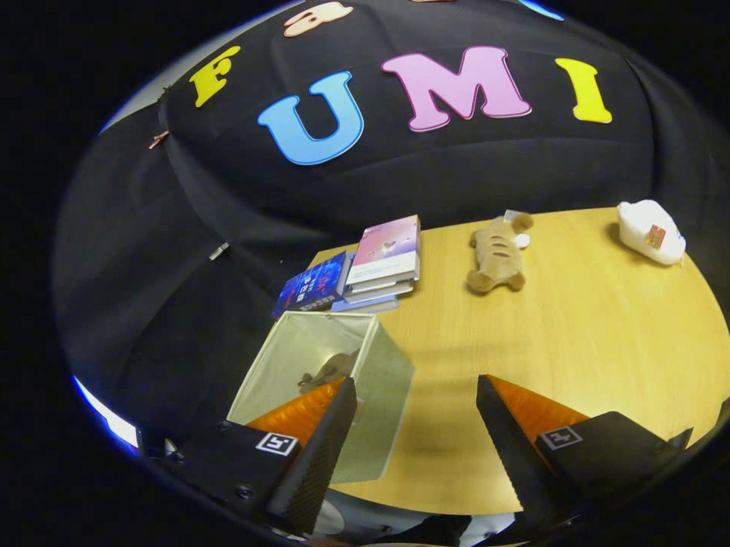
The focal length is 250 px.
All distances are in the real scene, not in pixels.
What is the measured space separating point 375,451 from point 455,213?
750mm

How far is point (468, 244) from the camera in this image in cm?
61.8

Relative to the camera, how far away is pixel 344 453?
0.219 metres

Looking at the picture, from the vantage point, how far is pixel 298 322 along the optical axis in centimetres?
42.6

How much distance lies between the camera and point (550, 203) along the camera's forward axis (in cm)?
60.0

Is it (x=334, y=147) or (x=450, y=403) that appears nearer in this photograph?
(x=450, y=403)

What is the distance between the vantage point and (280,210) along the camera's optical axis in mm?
894

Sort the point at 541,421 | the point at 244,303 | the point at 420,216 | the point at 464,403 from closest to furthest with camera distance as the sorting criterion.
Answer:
the point at 541,421 < the point at 464,403 < the point at 420,216 < the point at 244,303

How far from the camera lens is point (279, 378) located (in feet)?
1.232

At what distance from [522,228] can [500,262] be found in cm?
14.8

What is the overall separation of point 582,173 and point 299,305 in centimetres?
94.8

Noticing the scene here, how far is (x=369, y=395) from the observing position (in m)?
0.283

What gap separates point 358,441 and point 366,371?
11.0cm

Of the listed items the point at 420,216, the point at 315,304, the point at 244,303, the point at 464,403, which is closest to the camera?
the point at 464,403

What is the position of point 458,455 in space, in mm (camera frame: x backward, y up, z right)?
(-251, -308, 117)

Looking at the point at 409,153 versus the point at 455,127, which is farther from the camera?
the point at 409,153

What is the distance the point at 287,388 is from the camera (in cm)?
38.5

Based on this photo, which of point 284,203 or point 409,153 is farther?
point 284,203

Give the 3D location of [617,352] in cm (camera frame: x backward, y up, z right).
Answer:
(-22.3, -14.6, 39.3)

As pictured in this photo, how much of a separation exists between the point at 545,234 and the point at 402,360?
19.88 inches

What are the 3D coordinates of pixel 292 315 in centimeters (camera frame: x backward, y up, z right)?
(-41.7, -8.1, -12.9)

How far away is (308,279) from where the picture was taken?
720 mm

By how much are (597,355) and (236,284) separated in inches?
48.22
